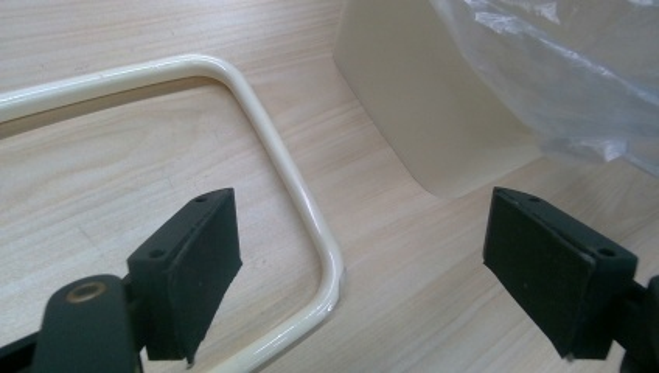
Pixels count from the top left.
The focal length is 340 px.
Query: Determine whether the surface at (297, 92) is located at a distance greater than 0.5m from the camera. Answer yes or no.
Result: No.
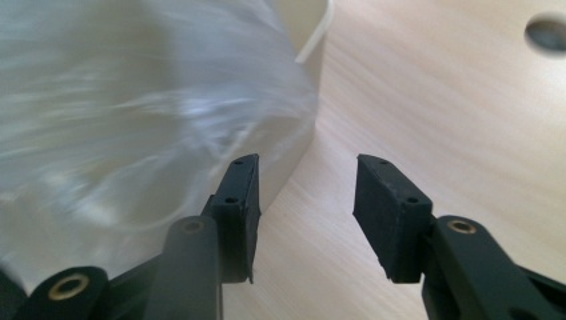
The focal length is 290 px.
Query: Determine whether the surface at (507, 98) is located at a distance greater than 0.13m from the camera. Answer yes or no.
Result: Yes.
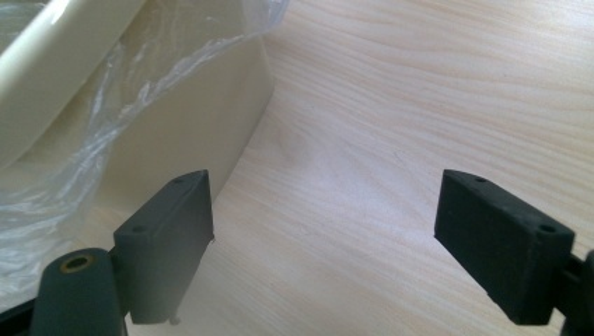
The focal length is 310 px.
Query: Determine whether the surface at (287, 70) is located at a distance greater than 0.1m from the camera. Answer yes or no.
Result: Yes.
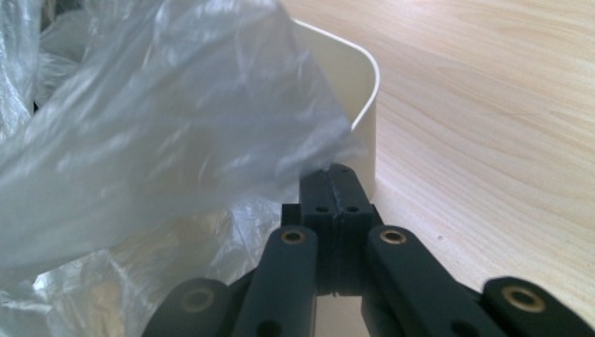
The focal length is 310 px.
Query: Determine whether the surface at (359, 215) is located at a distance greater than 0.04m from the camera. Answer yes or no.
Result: Yes.
